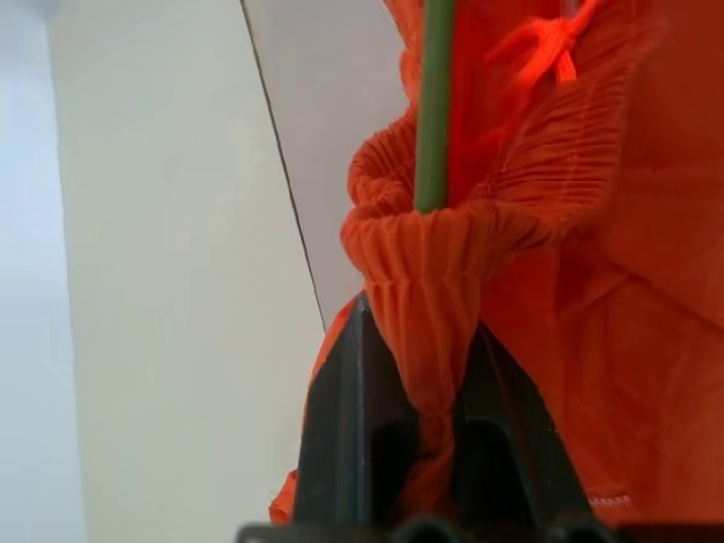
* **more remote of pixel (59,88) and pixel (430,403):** pixel (59,88)
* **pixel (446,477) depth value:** 0.062 m
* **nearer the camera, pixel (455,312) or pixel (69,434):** pixel (455,312)
